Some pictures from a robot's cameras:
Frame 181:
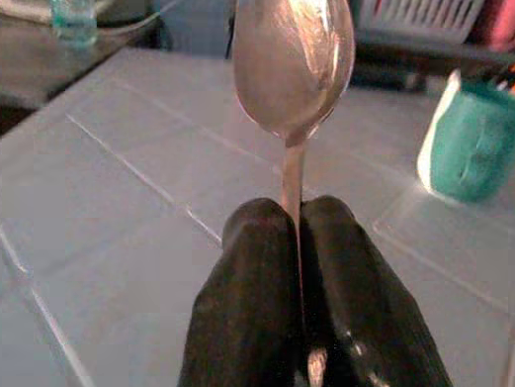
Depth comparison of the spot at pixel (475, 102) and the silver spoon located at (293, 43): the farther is the spot at pixel (475, 102).
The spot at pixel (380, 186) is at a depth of 34.6 cm.
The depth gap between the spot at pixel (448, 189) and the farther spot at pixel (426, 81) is 34.9 cm.
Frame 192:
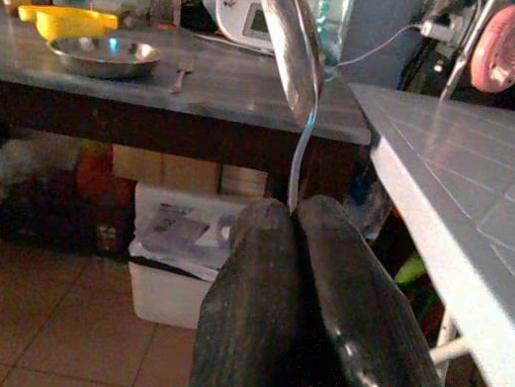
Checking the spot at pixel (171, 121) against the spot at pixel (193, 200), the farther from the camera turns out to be the spot at pixel (193, 200).
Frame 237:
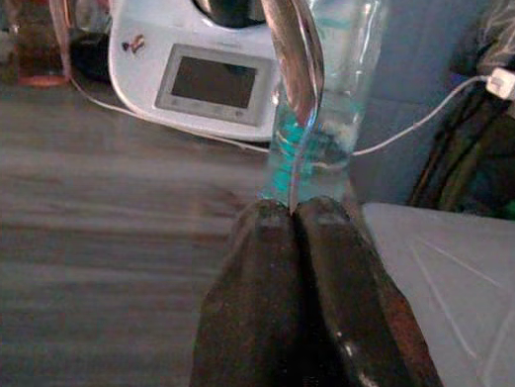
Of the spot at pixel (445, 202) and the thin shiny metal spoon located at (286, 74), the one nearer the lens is the thin shiny metal spoon located at (286, 74).
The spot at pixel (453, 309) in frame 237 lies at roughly 27.3 cm from the camera.
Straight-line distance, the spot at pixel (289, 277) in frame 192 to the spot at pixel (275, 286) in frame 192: 0.4 cm.
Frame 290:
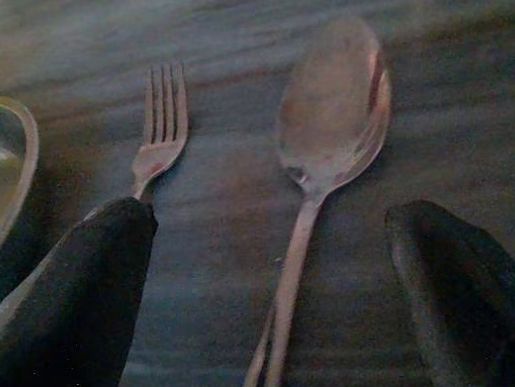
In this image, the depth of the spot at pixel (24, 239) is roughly 14.6 cm.
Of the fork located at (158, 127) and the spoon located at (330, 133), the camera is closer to the spoon.
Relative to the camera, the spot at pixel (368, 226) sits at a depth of 11.5 cm.
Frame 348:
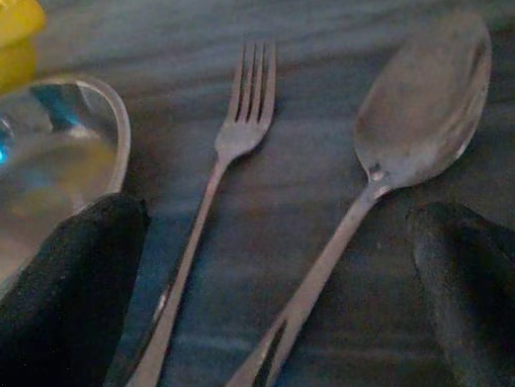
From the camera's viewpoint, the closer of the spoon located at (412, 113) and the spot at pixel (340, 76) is the spoon located at (412, 113).
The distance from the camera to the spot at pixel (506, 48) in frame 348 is 14.5 cm.
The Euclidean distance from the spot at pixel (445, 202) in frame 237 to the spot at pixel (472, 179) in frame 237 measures 6.4 cm.
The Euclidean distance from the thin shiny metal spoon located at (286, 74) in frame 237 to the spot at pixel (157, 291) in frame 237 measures 17.3 cm.
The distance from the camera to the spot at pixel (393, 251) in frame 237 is 32.6 cm.
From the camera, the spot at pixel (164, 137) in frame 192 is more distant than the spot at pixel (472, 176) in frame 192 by 13.3 cm.
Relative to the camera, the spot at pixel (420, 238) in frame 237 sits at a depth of 35.4 cm.
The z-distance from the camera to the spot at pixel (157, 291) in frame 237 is 24.2 cm.
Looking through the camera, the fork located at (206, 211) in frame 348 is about 15.1 cm away.
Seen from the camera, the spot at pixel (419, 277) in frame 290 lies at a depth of 8.2 cm.
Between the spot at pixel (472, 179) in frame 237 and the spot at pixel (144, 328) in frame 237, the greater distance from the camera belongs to the spot at pixel (472, 179) in frame 237.
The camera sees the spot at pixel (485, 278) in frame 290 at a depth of 6.6 cm.
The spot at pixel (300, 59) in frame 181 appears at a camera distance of 11.5 cm.
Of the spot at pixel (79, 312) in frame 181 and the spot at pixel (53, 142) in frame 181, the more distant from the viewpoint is the spot at pixel (53, 142) in frame 181.
